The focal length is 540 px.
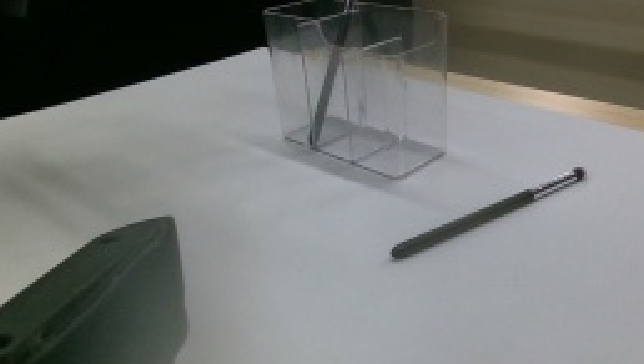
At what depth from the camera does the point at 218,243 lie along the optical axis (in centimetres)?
32.2

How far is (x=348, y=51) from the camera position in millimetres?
348

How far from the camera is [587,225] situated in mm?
290

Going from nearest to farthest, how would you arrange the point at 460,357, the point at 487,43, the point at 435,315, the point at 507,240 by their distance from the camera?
the point at 460,357 → the point at 435,315 → the point at 507,240 → the point at 487,43

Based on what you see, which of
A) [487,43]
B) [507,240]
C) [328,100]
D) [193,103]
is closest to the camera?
[507,240]

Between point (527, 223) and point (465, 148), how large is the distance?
110 millimetres

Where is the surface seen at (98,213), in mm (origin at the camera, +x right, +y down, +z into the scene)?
(-142, 21, 372)

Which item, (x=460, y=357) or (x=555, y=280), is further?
(x=555, y=280)

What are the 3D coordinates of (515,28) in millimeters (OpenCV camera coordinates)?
(566, -450, 1536)

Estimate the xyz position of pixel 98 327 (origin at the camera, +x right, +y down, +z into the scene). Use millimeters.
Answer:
(-26, 17, 67)

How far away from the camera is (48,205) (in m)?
0.389

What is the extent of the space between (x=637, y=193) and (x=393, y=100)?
16.3cm

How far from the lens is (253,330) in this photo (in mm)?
253

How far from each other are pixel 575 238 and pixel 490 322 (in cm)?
8.6

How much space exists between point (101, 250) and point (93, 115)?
0.506 m

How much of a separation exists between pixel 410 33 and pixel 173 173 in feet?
0.649

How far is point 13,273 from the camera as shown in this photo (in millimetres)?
321

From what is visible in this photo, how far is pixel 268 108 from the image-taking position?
1.700 ft

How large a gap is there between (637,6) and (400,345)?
139.6cm

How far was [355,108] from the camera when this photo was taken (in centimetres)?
36.4

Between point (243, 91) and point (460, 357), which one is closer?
point (460, 357)

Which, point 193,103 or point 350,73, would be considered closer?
point 350,73

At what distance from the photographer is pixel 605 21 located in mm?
1349
